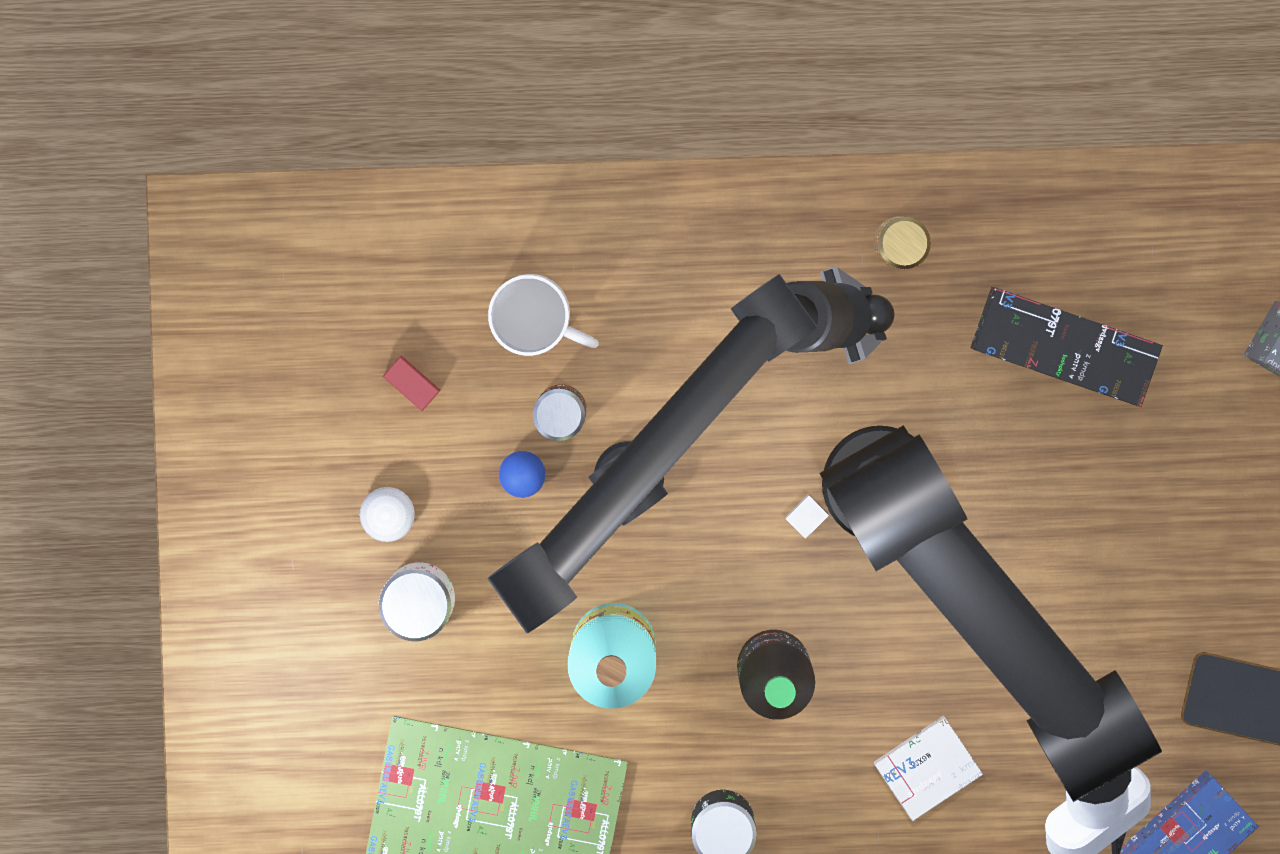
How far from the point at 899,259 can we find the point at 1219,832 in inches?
26.72

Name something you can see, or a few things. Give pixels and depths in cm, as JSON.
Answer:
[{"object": "ball", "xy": [522, 474], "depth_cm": 543.2}]

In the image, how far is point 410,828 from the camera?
5.486 meters

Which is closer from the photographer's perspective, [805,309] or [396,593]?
[805,309]

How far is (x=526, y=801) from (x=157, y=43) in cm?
120.6

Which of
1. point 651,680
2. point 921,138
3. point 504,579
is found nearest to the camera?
point 504,579

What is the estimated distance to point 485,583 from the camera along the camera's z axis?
548.6 cm

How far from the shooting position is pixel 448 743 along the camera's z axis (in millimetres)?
5483

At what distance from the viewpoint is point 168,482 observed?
5482 millimetres

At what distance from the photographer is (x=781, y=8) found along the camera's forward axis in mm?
6217

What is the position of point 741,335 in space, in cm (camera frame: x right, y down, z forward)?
(9.3, -8.4, 483.8)

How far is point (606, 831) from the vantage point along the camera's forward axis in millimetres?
5486

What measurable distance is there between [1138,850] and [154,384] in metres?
1.126

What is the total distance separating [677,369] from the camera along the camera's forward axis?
5.475 m

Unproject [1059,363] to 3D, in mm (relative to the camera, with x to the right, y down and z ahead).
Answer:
(430, -65, 5408)

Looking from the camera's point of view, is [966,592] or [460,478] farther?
[460,478]

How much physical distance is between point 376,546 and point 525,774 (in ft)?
0.930

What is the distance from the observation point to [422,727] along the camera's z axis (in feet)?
17.985
